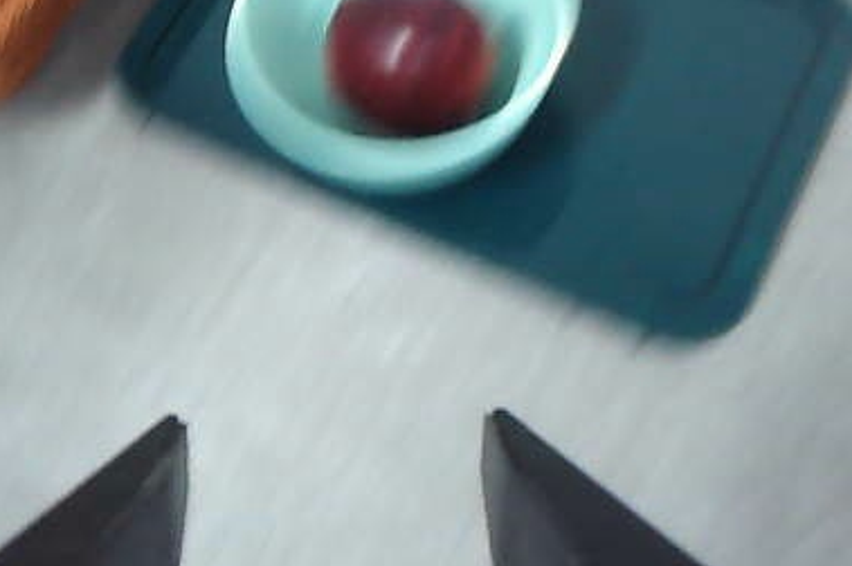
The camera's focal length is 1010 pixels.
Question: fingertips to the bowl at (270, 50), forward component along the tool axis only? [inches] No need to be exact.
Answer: 11 in.

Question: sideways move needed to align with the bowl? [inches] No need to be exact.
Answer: About 1 in to the left, I think.

